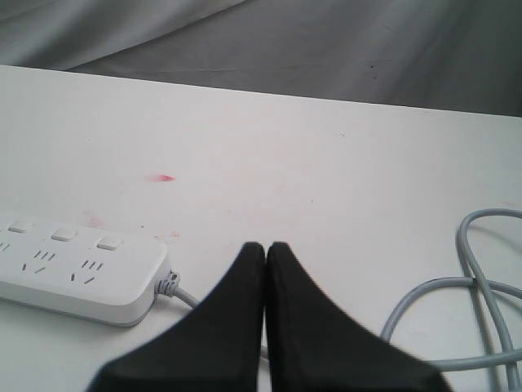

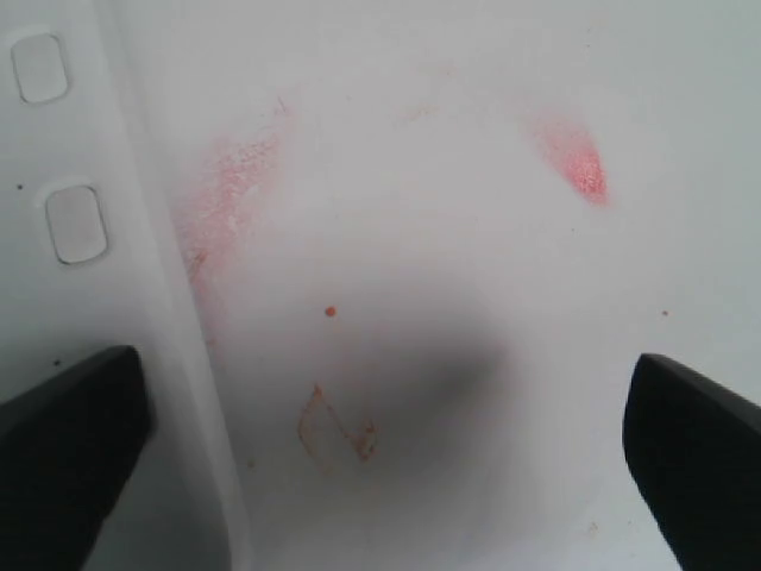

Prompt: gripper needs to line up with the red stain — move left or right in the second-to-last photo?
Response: Left

